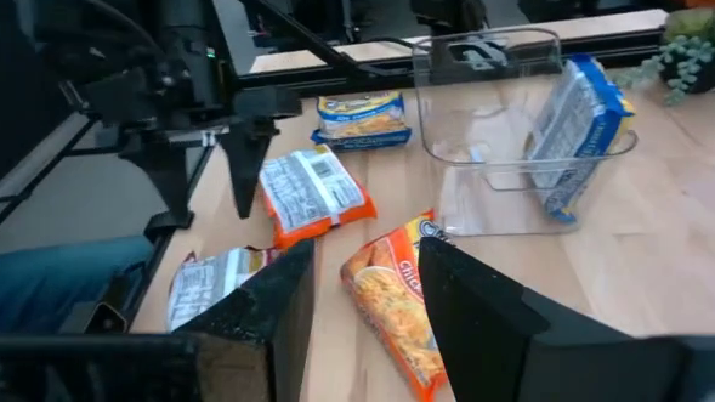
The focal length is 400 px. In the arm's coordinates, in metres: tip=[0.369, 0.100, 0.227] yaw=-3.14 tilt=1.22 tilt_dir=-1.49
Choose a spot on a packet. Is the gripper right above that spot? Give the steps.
Packet: pixel (317, 199)
Where the gripper would land: below the picture
Error right in the picture ≈ -0.065 m
Error up in the picture ≈ 0.242 m
Picture right, in the arm's axes = (cos(yaw), sin(yaw)) = (cos(-3.14), sin(-3.14)) = (-1.000, -0.002)
Picture up, in the arm's axes = (-sin(yaw), cos(yaw)) = (0.002, -1.000)
Move = error right × picture right + error up × picture up = -0.065 × (-1.000, -0.002) + 0.242 × (0.002, -1.000) = (0.065, -0.242) m
Target = tip + move = (0.369, 0.100) + (0.065, -0.242) = (0.434, -0.142) m
Distance to move = √(0.065² + (-0.242)²) = 0.251 m
Lined up (within 0.02 m)? 0.251 ≥ 0.02, so no
